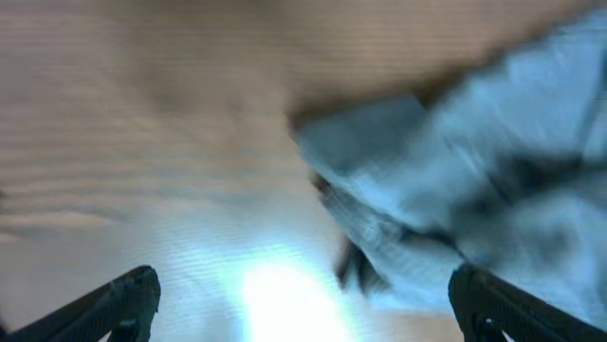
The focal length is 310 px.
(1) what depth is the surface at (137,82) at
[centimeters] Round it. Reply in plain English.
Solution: From the lens, the surface at (137,82) is about 21 cm away.
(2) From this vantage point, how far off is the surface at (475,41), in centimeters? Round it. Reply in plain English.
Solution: From where the picture was taken, the surface at (475,41) is about 28 cm away.
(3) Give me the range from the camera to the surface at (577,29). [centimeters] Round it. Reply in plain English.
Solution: From where the picture was taken, the surface at (577,29) is about 30 cm away.
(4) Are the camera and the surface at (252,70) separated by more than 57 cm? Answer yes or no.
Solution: No.
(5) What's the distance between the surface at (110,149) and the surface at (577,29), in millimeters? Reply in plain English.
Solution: The 3D distance between the surface at (110,149) and the surface at (577,29) comes to 427 mm.
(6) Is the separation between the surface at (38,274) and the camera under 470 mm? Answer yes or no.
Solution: Yes.
